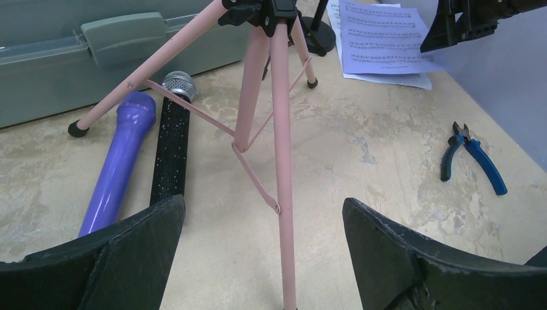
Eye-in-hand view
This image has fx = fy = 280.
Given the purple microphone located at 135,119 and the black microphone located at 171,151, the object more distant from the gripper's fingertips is the purple microphone.
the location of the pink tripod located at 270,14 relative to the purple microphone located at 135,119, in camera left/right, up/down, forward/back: 18.2cm to the right, 5.0cm up and 17.3cm back
